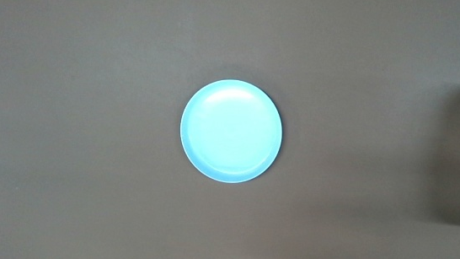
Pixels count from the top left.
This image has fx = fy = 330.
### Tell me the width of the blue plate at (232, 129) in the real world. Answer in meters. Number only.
0.186

